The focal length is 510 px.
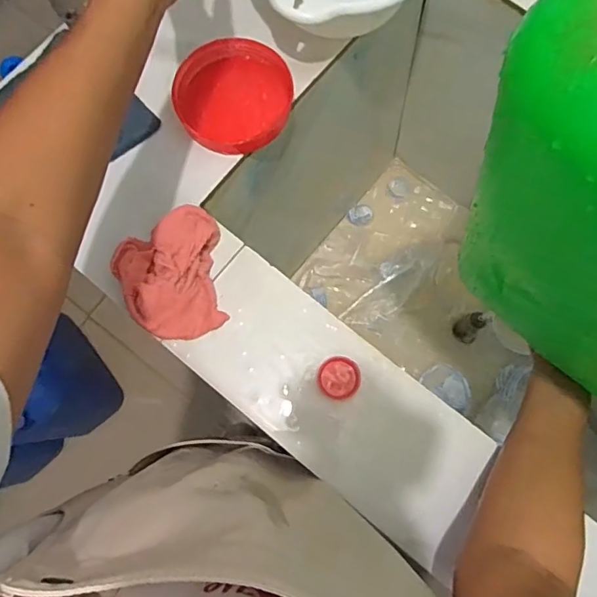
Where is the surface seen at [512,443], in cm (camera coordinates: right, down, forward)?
(19.0, 12.9, 45.0)

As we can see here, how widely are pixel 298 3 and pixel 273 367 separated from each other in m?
0.35

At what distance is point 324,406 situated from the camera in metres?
0.48

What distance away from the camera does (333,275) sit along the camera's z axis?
3.079 feet

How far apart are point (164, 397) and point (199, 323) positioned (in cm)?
95.2

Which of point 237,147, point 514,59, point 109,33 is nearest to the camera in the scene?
point 514,59

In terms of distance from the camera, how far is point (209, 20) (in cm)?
57.8

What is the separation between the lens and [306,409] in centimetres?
48.3

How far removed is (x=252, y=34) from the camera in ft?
1.91

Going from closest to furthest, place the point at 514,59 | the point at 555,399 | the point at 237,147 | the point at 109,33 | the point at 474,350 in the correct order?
the point at 514,59 → the point at 109,33 → the point at 555,399 → the point at 237,147 → the point at 474,350

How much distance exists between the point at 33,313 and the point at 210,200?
31.2 centimetres

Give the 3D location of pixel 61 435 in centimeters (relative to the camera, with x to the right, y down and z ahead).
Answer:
(-59.1, 34.1, 126.3)

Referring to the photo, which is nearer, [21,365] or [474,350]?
[21,365]

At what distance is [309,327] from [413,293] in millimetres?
455

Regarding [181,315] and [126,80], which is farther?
[181,315]

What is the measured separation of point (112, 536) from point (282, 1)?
47.0 cm

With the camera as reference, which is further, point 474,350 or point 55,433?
point 55,433

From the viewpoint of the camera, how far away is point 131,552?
0.25 metres

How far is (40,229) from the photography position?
282 millimetres

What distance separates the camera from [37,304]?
0.839 ft

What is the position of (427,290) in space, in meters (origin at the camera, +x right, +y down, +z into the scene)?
(0.229, -0.013, 0.902)

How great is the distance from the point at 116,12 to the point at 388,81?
0.49 m

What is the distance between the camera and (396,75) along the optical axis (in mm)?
748
